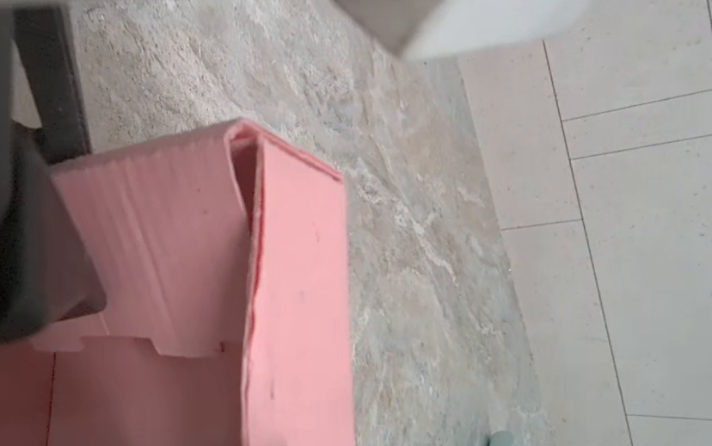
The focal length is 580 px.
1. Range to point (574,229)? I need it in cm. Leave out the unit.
66.1
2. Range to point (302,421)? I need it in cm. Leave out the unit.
10.8
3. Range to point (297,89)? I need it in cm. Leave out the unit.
32.0
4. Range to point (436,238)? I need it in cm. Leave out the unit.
48.5
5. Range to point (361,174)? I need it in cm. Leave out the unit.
37.7
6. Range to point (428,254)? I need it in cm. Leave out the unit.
46.7
